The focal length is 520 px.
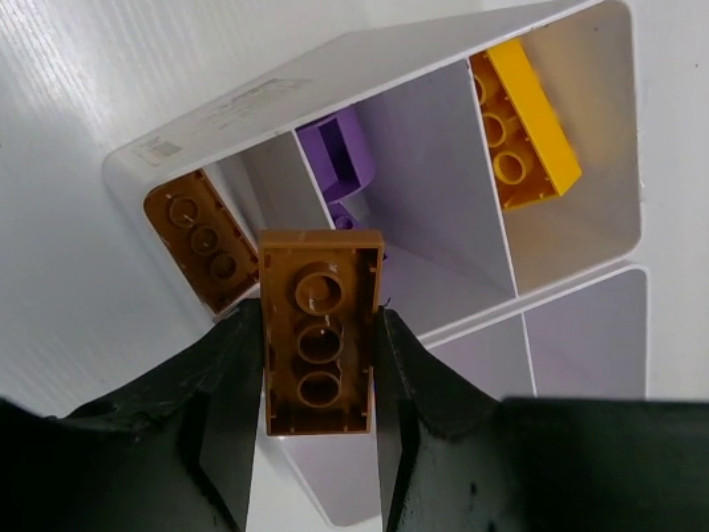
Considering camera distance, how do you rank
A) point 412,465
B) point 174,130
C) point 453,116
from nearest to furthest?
point 412,465, point 453,116, point 174,130

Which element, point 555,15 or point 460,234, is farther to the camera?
point 460,234

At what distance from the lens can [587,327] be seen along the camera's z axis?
0.787ft

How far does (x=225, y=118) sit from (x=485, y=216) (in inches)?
3.90

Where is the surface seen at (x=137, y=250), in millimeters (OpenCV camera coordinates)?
(-95, -7, 225)

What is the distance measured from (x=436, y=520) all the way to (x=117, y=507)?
0.119 feet

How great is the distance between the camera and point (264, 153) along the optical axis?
17.6 cm

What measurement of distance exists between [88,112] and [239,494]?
0.160 meters

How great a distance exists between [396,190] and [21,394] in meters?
0.181

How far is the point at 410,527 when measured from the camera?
0.228ft

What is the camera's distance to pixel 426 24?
8.08 inches

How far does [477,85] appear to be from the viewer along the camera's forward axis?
182mm

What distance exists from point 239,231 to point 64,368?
0.315 ft

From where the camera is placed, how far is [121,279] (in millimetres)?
224

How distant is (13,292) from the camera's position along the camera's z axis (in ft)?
0.664

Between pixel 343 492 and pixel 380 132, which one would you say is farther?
pixel 343 492

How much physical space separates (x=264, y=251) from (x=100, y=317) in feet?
0.428

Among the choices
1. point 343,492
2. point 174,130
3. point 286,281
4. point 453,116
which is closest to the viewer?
point 286,281

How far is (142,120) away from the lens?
21.0 centimetres

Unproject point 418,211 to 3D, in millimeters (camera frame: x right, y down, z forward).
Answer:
(26, -23, 217)

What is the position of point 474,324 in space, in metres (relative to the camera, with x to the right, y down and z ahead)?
(0.045, 0.022, 0.196)

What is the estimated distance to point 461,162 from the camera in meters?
0.176
